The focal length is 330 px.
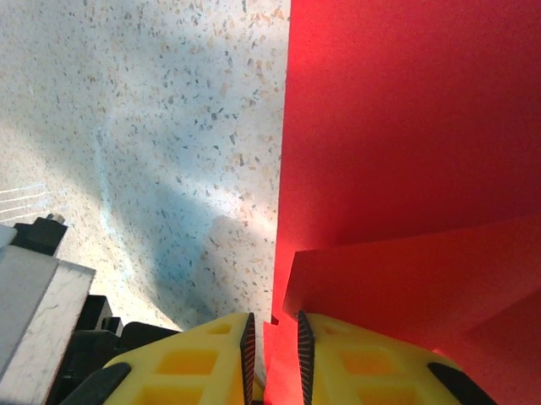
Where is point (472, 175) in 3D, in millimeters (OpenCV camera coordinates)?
(39, -6, 63)

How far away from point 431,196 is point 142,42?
139 millimetres

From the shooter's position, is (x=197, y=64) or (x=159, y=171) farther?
(x=159, y=171)

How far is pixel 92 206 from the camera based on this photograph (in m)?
0.237

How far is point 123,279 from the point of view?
9.10 inches

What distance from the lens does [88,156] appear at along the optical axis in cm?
21.9

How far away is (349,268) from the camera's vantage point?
80 millimetres

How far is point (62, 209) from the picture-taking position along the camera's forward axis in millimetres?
288

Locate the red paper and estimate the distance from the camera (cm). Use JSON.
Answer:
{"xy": [406, 169], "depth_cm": 7.1}

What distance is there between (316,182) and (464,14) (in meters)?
0.047

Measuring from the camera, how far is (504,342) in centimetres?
6.4

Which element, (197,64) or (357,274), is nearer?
(357,274)

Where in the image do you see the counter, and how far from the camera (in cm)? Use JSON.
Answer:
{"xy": [169, 101], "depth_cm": 14.3}

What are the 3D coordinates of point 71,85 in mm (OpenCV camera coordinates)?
(-128, -77, 209)

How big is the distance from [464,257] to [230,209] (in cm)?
8.9

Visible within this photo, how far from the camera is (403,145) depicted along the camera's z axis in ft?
0.233

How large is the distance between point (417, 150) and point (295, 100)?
0.122 feet

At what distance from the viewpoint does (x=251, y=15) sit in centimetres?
10.3

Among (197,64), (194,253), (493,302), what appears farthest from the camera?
(194,253)
